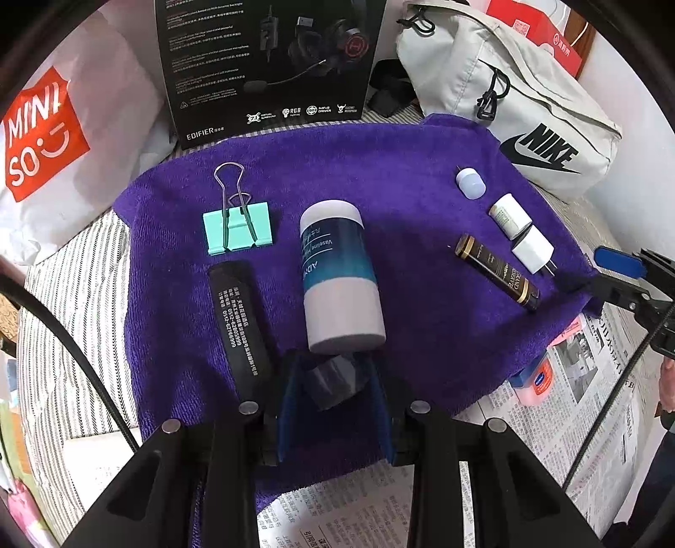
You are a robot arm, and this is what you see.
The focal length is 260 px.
versus the blue-and-white bottle, the purple towel seen at (422,177) in camera depth: farther
Relative to the purple towel seen at (422,177), the small grey block seen at (335,381) in camera depth is closer.
the on-screen vertical direction for getting the blue-and-white bottle to the small grey block seen at (335,381) is down
In this shot, the vertical image direction of the blue-and-white bottle with respect to the purple towel seen at (422,177) is down.
